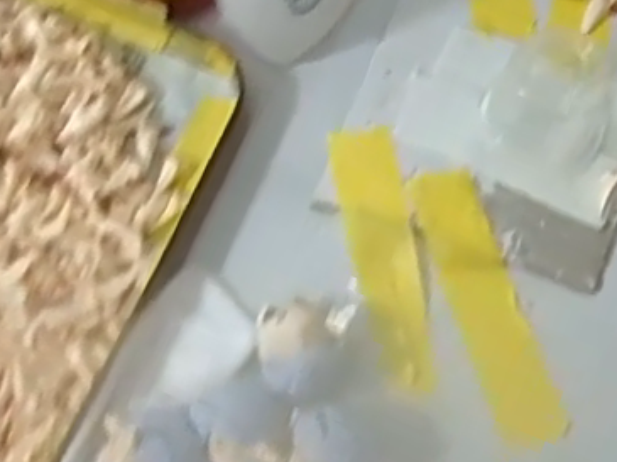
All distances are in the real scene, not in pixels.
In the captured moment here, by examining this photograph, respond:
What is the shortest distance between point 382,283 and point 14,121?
12.4 centimetres

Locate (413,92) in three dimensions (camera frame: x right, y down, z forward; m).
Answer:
(0.033, -0.044, 0.304)

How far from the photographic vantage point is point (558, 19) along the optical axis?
30.6 centimetres

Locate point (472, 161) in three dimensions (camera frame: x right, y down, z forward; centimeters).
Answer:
(5.0, -2.1, 29.2)

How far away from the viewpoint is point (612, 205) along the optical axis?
0.943 ft

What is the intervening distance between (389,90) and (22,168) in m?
0.115

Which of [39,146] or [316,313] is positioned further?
[39,146]

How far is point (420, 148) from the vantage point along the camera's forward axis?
0.297 metres

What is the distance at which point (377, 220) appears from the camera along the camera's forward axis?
0.290m

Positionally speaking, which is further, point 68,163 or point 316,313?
point 68,163

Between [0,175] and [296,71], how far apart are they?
0.315 feet

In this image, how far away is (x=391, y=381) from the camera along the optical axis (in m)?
0.275

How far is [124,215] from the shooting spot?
294 millimetres

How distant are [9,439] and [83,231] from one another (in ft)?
0.204

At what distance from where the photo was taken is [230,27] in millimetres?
301

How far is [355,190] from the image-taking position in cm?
29.3

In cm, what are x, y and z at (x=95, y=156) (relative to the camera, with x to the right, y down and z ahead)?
(-6.4, -2.3, 29.9)

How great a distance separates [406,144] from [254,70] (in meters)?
0.054

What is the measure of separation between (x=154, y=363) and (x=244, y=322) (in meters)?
0.028

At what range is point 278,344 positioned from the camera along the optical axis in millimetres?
267
